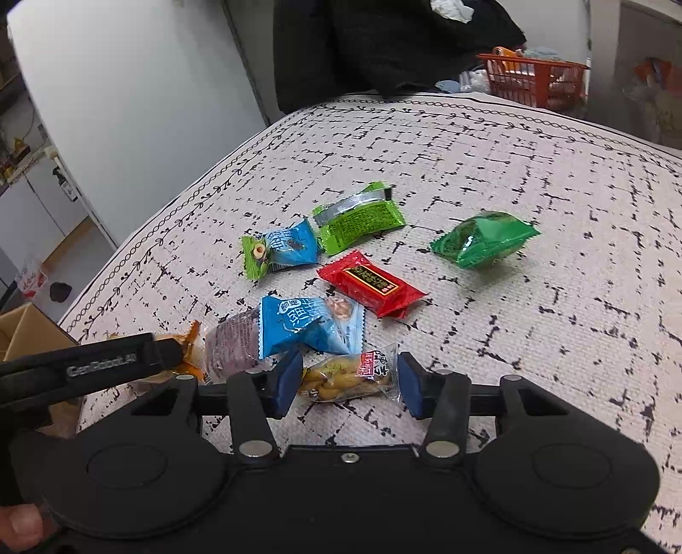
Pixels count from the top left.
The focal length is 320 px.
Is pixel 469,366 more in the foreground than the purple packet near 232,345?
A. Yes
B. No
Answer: A
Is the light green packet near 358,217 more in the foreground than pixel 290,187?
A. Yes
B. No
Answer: A
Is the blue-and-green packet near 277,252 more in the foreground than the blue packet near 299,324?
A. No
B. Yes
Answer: A
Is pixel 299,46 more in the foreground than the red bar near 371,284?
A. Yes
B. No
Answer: B
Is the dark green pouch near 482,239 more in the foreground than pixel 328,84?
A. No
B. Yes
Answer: B
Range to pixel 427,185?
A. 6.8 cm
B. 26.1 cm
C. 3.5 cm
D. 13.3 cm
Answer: B
